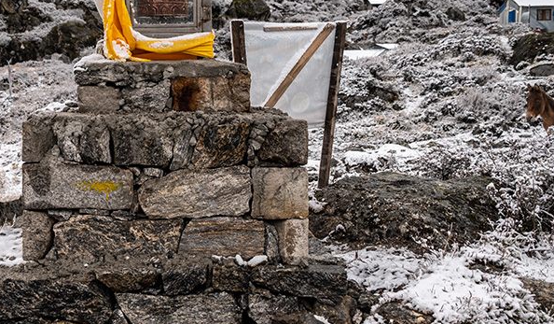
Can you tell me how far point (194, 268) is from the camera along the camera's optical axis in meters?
4.26

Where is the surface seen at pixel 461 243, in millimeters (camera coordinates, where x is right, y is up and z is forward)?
(1630, -721, 5561)

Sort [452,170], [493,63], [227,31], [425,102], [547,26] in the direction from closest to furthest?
[452,170] < [425,102] < [493,63] < [227,31] < [547,26]

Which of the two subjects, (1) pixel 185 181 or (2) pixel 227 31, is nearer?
(1) pixel 185 181

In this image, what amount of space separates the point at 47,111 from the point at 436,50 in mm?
17203

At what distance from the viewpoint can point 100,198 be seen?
4230 mm

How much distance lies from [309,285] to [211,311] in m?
0.78

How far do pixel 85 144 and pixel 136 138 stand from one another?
0.41 m

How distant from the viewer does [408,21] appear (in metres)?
27.3

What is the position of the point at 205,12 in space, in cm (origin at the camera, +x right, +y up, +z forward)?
(-71, 148, 528)

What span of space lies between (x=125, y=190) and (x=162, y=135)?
0.53 metres

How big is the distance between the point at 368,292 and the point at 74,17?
69.7 feet

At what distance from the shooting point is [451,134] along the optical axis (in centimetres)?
1078

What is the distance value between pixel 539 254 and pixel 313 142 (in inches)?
228

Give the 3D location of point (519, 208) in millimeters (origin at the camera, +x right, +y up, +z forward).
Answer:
(2216, -409, 5779)

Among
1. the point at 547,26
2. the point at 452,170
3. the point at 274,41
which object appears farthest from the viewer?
the point at 547,26

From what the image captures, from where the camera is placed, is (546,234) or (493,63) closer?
(546,234)

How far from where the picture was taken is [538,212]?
5646 millimetres

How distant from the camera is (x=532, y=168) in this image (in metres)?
6.10

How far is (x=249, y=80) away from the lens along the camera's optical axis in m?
4.75

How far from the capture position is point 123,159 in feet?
13.8

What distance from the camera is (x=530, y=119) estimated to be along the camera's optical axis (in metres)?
10.2

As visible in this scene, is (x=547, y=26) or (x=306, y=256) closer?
(x=306, y=256)
